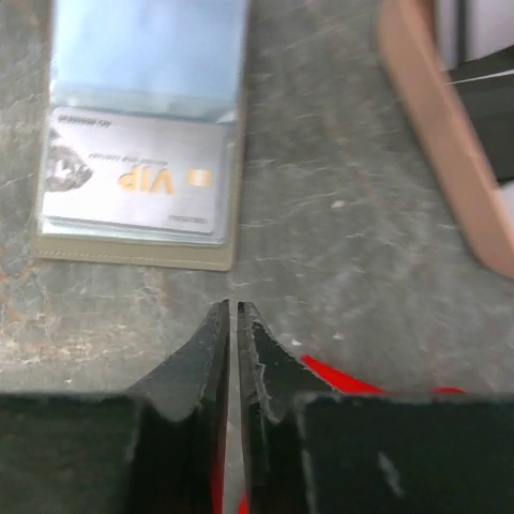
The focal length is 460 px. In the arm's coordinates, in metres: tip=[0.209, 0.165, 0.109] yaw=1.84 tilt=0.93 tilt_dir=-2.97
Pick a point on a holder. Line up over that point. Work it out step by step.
Holder: at (139, 252)
Where the gripper would land: (209, 297)
Offset right in the picture ≈ -0.036 m
Offset up in the picture ≈ 0.023 m
Picture right, in the arm's axes = (cos(yaw), sin(yaw)) = (cos(1.84), sin(1.84)) = (-0.266, 0.964)
Picture up, in the arm's axes = (-sin(yaw), cos(yaw)) = (-0.964, -0.266)
Move = offset right · picture right + offset up · picture up = -0.036 · (-0.266, 0.964) + 0.023 · (-0.964, -0.266) = (-0.013, -0.041) m
Target = tip + move = (0.209, 0.165) + (-0.013, -0.041) = (0.196, 0.124) m
Length of the move = √((-0.013)² + (-0.041)²) = 0.043 m
Lined up before the move (within 0.02 m)? 0.043 ≥ 0.02, so no
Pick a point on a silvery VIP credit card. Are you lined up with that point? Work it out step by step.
Silvery VIP credit card: at (134, 182)
Where the gripper would land: (209, 297)
Offset right in the picture ≈ -0.039 m
Offset up in the picture ≈ 0.057 m
Picture right, in the arm's axes = (cos(yaw), sin(yaw)) = (cos(1.84), sin(1.84)) = (-0.266, 0.964)
Picture up, in the arm's axes = (-sin(yaw), cos(yaw)) = (-0.964, -0.266)
Move = offset right · picture right + offset up · picture up = -0.039 · (-0.266, 0.964) + 0.057 · (-0.964, -0.266) = (-0.045, -0.053) m
Target = tip + move = (0.209, 0.165) + (-0.045, -0.053) = (0.164, 0.112) m
Length of the move = √((-0.045)² + (-0.053)²) = 0.070 m
Lined up (within 0.02 m)? 0.070 ≥ 0.02, so no
